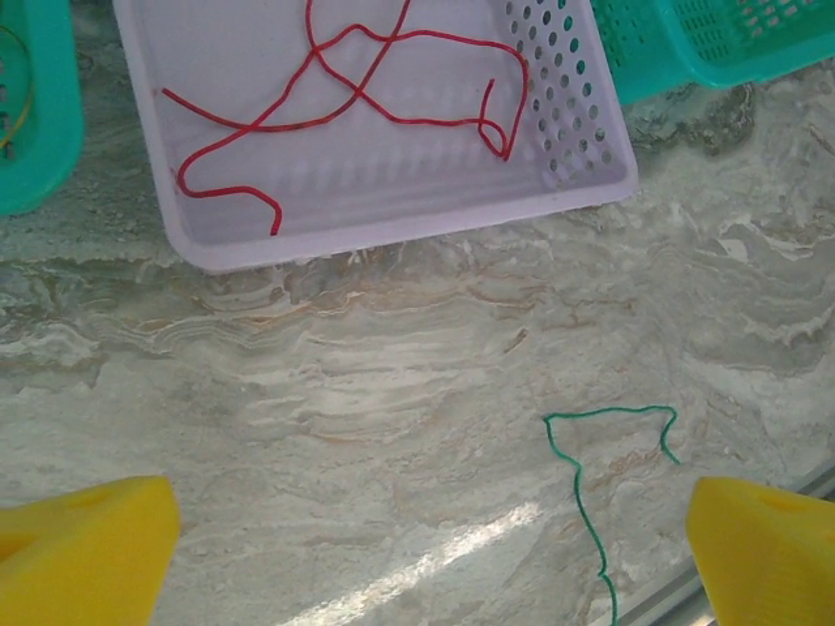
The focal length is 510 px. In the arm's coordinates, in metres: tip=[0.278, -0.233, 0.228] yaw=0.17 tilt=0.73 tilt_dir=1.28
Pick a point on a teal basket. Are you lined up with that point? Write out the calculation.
Teal basket: pixel (39, 72)
Spot straight below the gripper: (293, 443)
Error right in the picture ≈ -0.105 m
Error up in the picture ≈ 0.133 m
Picture right, in the arm's axes = (cos(yaw), sin(yaw)) = (cos(0.17), sin(0.17)) = (0.986, 0.169)
Picture up, in the arm's axes = (-sin(yaw), cos(yaw)) = (-0.169, 0.986)
Move = error right · picture right + error up · picture up = -0.105 · (0.986, 0.169) + 0.133 · (-0.169, 0.986) = (-0.126, 0.113) m
Target = tip + move = (0.278, -0.233) + (-0.126, 0.113) = (0.152, -0.120) m
Length of the move = √((-0.126)² + 0.113²) = 0.169 m
Lined up (within 0.02 m)? 0.169 ≥ 0.02, so no
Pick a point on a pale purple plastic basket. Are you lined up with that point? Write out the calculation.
Pale purple plastic basket: pixel (360, 181)
Spot straight below the gripper: (293, 443)
Error right in the picture ≈ 0.033 m
Error up in the picture ≈ 0.160 m
Picture right, in the arm's axes = (cos(yaw), sin(yaw)) = (cos(0.17), sin(0.17)) = (0.986, 0.169)
Picture up, in the arm's axes = (-sin(yaw), cos(yaw)) = (-0.169, 0.986)
Move = error right · picture right + error up · picture up = 0.033 · (0.986, 0.169) + 0.160 · (-0.169, 0.986) = (0.005, 0.163) m
Target = tip + move = (0.278, -0.233) + (0.005, 0.163) = (0.283, -0.070) m
Length of the move = √(0.005² + 0.163²) = 0.163 m
Lined up (within 0.02 m)? 0.163 ≥ 0.02, so no
